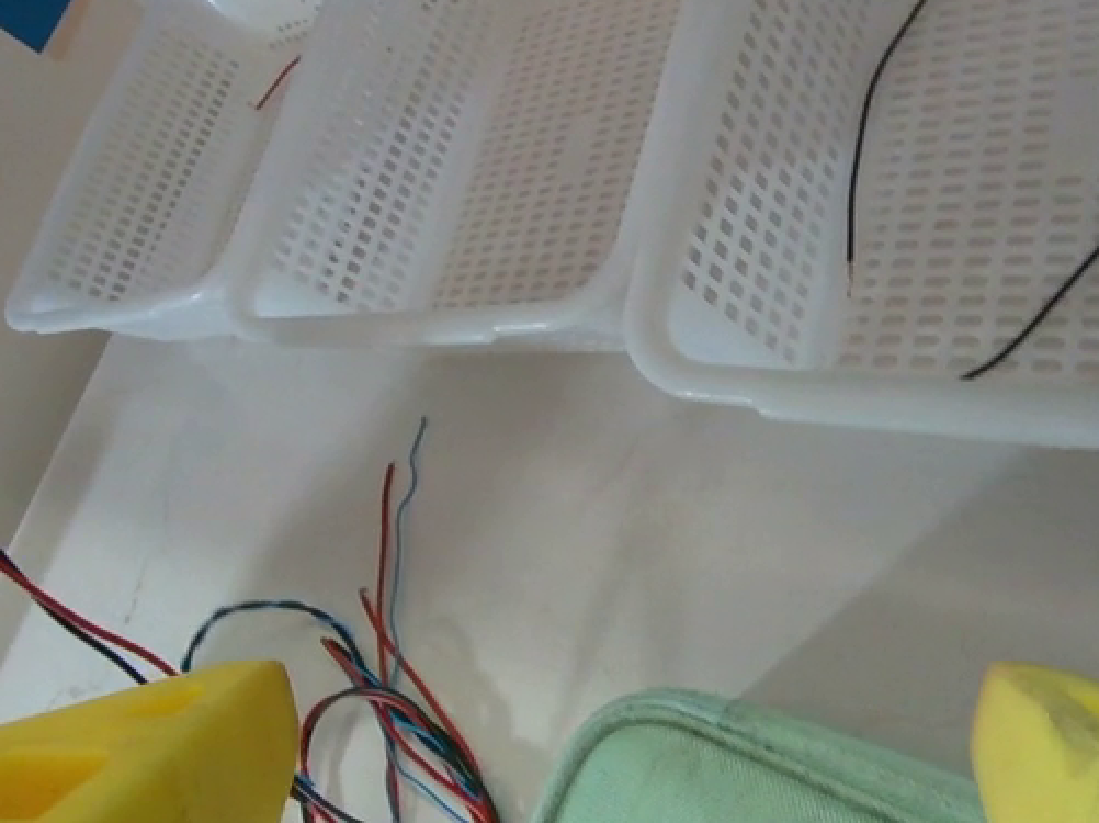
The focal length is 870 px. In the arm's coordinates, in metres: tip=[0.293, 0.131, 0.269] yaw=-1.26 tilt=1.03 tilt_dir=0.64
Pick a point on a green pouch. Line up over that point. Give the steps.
Green pouch: at (757, 817)
Going straight down, the gripper lands at: (939, 786)
Gap right in the picture ≈ -0.051 m
Gap up in the picture ≈ -0.007 m
Picture right, in the arm's axes = (cos(yaw), sin(yaw)) = (cos(-1.26), sin(-1.26)) = (0.306, -0.952)
Picture up, in the arm's axes = (-sin(yaw), cos(yaw)) = (0.952, 0.306)
Move = gap right × picture right + gap up × picture up = -0.051 × (0.306, -0.952) + (-0.007) × (0.952, 0.306) = (-0.022, 0.046) m
Target = tip + move = (0.293, 0.131) + (-0.022, 0.046) = (0.271, 0.177) m
Distance to move = √((-0.022)² + 0.046²) = 0.051 m
Already lined up (within 0.02 m)? 0.051 ≥ 0.02, so no
